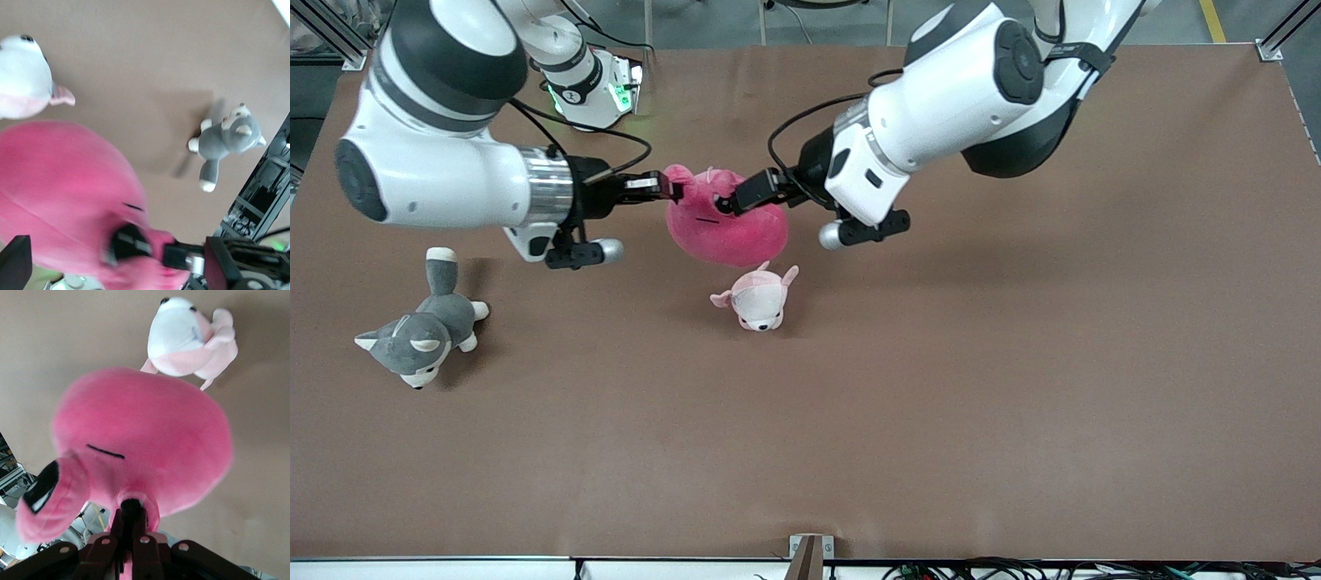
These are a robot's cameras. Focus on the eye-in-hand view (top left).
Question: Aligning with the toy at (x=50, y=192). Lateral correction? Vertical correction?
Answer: 7.2cm left / 0.4cm up

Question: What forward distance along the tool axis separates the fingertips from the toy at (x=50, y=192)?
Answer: 11.7cm

